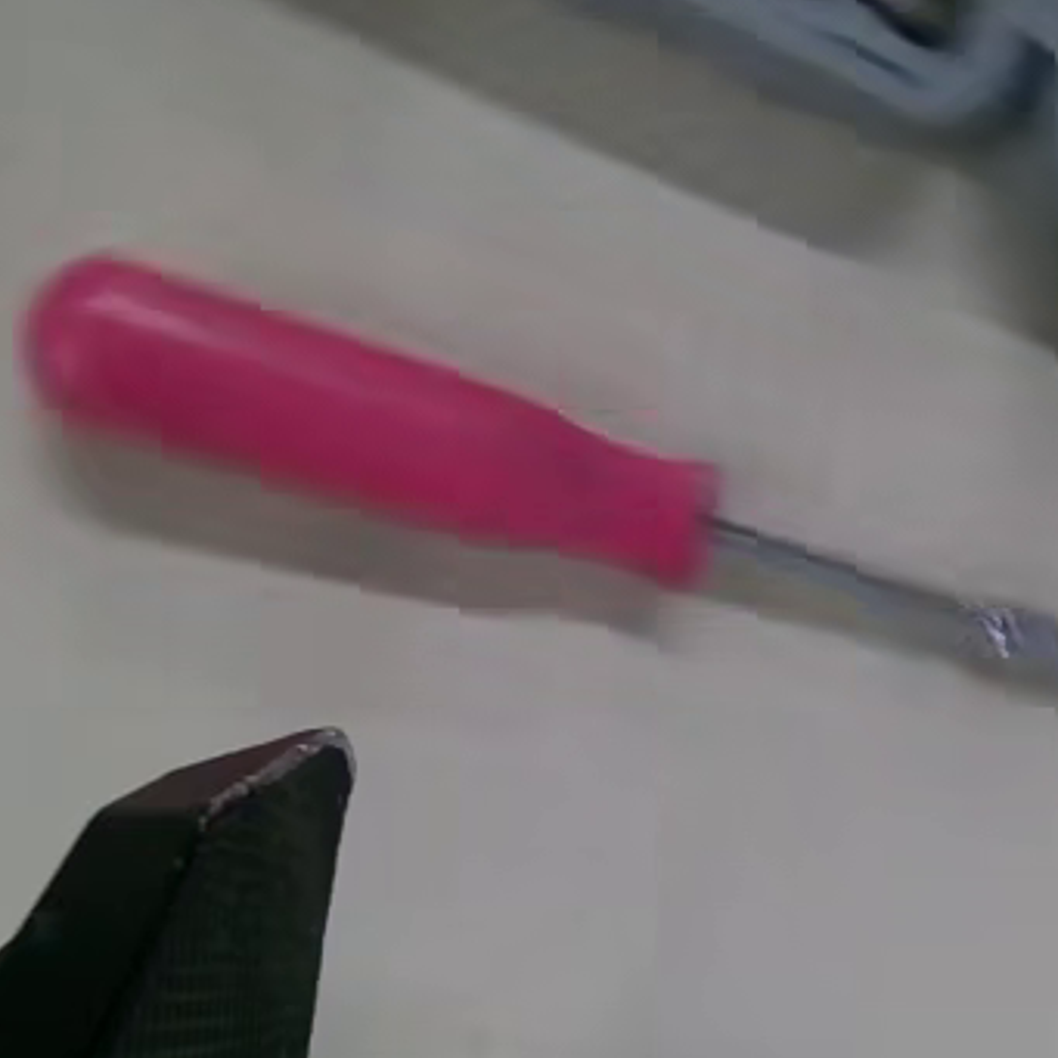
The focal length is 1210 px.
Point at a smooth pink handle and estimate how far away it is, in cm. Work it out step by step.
Position in the image: (144, 355)
Edges: (26, 320), (701, 521)
Size in the image = √((701 - 26)² + (521 - 320)²) = 704 px
Real size ≈ 8.8 cm
Distance = focal length × real size / size in the image = 1210 × 8.8 / 704 = 15.1 cm
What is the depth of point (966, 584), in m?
0.197
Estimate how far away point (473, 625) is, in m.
0.172
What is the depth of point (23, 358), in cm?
14.9
